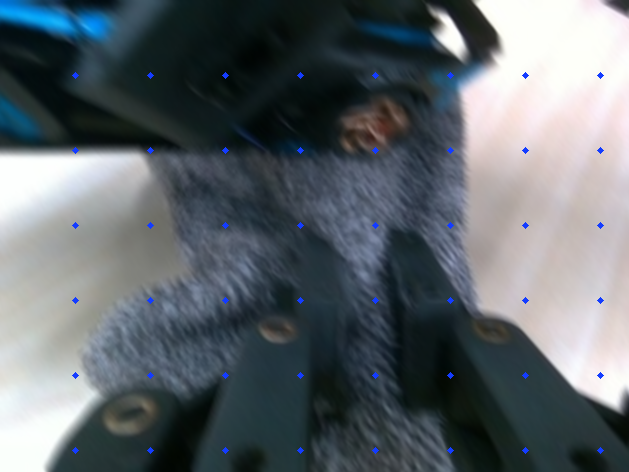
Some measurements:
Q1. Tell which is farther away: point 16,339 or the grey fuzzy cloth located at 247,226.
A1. Point 16,339 is further.

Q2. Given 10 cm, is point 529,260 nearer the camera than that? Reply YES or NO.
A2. NO

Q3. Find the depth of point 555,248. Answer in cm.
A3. Roughly 18.9 cm from the viewpoint.

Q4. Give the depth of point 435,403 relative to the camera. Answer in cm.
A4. Estimated at 7.5 cm.

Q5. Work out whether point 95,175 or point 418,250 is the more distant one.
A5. It's point 95,175.

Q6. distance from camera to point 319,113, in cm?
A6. Estimated at 9.0 cm.

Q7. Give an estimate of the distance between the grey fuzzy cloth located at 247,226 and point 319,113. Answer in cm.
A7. About 3.3 cm.

